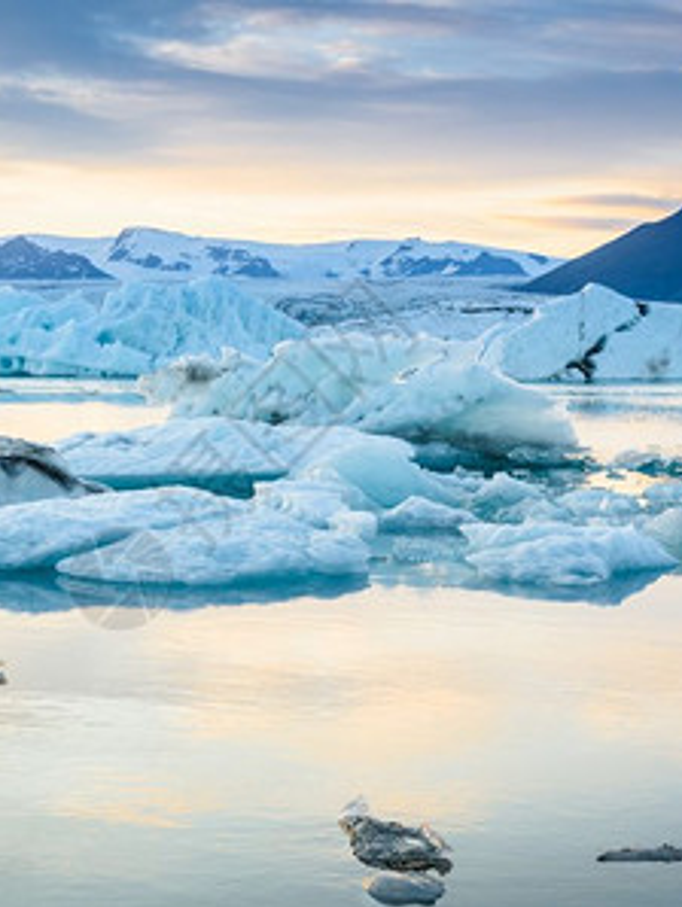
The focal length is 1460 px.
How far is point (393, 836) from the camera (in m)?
3.650
